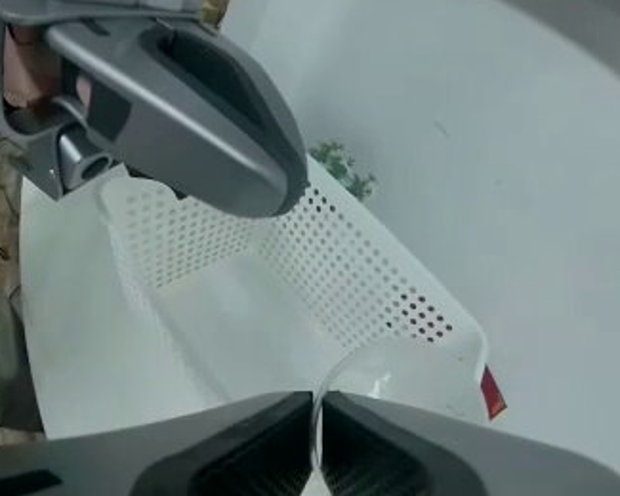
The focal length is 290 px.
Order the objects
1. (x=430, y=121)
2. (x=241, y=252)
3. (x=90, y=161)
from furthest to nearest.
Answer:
(x=430, y=121) > (x=241, y=252) > (x=90, y=161)

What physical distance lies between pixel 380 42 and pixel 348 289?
2.195ft

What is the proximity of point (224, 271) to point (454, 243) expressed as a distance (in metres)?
0.472

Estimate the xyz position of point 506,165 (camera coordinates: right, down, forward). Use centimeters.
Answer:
(37.6, -16.0, 47.3)

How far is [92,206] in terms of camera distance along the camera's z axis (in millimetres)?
389

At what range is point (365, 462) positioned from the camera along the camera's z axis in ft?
0.254

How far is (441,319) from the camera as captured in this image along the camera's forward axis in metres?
0.316

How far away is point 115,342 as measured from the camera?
0.312 metres

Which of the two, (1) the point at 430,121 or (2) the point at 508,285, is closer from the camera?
(2) the point at 508,285

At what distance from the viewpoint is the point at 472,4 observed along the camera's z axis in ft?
1.472

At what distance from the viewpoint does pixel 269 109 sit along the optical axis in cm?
10.2

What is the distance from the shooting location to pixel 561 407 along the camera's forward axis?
0.412 m

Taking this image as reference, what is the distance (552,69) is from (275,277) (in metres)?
0.620

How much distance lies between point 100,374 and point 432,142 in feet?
2.373

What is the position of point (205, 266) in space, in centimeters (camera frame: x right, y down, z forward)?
(-15.6, 2.7, 41.5)

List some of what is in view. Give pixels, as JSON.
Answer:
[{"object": "clear cup", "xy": [371, 388]}]

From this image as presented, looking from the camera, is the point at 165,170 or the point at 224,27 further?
the point at 224,27

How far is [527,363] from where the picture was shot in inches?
18.50
